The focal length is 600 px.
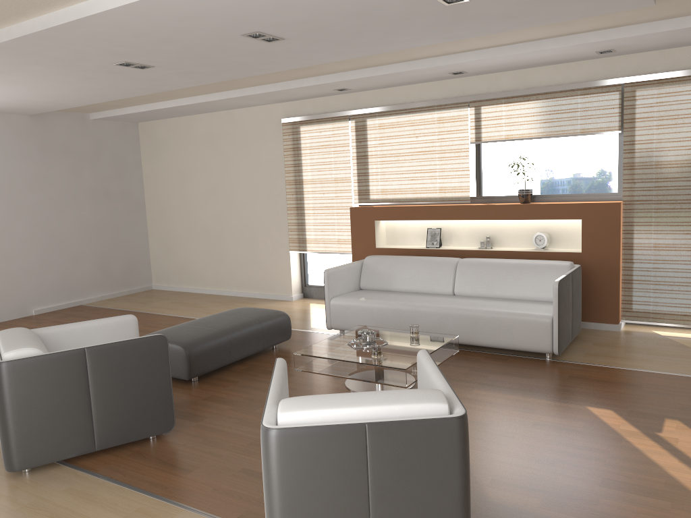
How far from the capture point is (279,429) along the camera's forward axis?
2.10 metres

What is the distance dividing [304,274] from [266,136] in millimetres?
1840

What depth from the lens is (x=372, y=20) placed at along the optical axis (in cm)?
380

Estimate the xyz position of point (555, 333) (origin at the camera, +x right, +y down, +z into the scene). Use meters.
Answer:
(1.66, 0.59, 4.73)

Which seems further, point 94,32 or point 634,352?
point 634,352

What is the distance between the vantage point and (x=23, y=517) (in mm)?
2835

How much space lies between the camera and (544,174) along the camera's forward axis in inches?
240

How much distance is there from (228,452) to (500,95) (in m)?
4.33

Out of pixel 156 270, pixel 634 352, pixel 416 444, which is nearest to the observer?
pixel 416 444

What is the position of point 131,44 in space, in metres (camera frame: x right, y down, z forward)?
(-1.47, -1.48, 4.11)

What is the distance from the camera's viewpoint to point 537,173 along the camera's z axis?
20.1 feet

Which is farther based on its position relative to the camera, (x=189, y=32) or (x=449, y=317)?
(x=449, y=317)

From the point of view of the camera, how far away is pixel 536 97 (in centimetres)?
579

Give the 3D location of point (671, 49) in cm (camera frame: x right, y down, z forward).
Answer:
(281, -181, 516)

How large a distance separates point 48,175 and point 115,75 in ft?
10.5

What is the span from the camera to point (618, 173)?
18.7 ft

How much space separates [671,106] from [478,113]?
1741 mm

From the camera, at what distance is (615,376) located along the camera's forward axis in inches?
172

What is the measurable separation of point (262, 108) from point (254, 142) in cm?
45

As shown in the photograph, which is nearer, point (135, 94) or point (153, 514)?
point (153, 514)

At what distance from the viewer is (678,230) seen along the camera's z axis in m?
5.30

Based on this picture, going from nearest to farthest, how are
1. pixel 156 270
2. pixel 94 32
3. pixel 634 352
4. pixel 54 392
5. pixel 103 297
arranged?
pixel 54 392 < pixel 94 32 < pixel 634 352 < pixel 103 297 < pixel 156 270

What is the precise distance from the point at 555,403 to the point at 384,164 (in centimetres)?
361
